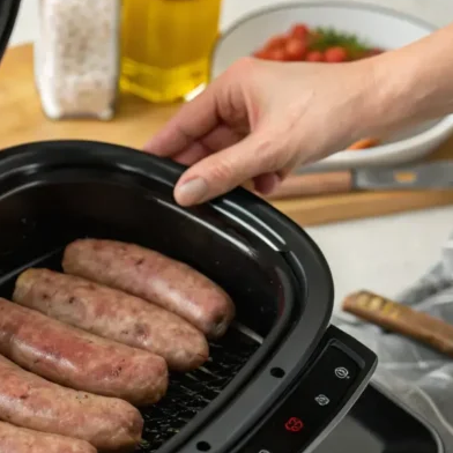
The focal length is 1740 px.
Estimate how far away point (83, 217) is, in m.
0.972
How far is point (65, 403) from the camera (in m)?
0.883
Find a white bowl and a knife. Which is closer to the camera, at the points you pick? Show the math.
White bowl: at (363, 29), depth ~ 119.3 cm
Knife: at (380, 178), depth ~ 108.2 cm
Depths: 108.2 < 119.3
Closer: knife
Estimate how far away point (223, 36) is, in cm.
116.7
